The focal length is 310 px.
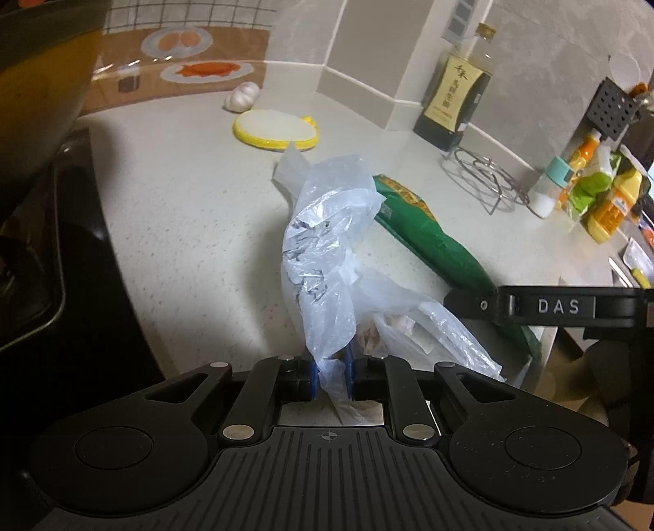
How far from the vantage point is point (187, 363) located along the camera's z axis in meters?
0.147

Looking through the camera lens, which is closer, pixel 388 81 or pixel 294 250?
pixel 294 250

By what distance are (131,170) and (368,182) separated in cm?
23.7

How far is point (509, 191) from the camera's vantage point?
48.7 centimetres

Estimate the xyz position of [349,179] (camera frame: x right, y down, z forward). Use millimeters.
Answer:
(10, -43, 141)

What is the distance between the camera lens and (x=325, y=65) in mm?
530

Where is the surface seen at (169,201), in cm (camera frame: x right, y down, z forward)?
(-13.3, -5.7, 22.5)

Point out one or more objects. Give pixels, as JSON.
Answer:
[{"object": "crumpled clear plastic bag", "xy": [327, 253]}, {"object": "stove", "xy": [49, 253]}]

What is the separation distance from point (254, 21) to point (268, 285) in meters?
0.467

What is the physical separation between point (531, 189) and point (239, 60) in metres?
0.573

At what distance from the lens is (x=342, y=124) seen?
44.4cm

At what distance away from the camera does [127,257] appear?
0.584ft

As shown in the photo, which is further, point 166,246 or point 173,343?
point 166,246

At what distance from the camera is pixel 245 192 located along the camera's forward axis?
10.19 inches

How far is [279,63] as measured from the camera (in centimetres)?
46.2

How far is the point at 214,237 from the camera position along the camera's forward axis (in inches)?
8.42

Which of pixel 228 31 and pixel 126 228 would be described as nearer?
pixel 126 228

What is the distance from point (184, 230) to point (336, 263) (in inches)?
5.50
